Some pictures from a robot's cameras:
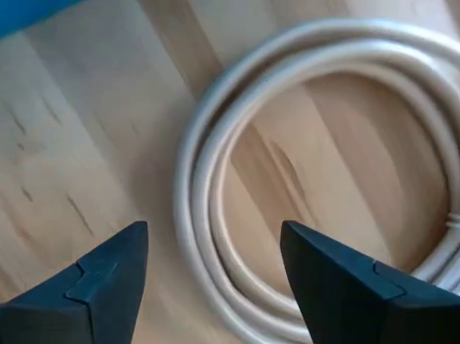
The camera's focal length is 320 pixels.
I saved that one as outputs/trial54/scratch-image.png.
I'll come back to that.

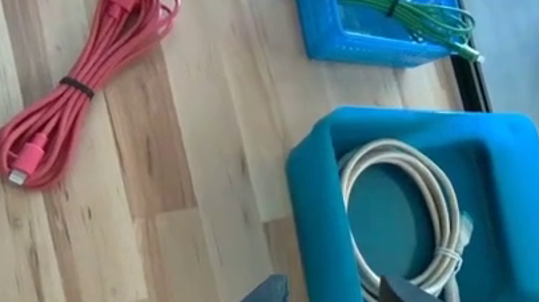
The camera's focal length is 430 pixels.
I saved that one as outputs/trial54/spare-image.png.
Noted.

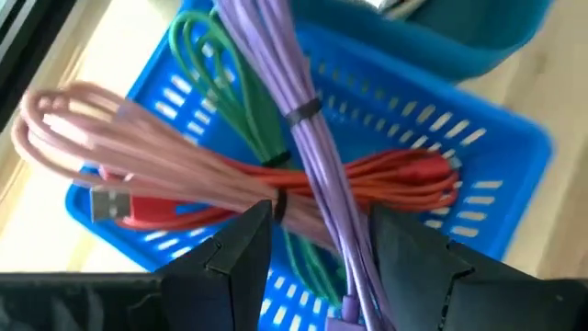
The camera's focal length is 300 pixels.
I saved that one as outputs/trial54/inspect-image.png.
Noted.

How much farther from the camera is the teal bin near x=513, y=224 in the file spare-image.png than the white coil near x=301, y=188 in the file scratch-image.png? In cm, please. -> 29.2
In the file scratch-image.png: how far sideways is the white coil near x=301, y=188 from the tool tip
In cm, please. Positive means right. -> 3.6
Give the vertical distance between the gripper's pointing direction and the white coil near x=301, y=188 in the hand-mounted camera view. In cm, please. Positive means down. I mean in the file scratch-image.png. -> -0.4
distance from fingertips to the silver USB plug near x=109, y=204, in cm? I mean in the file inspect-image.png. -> 8.1
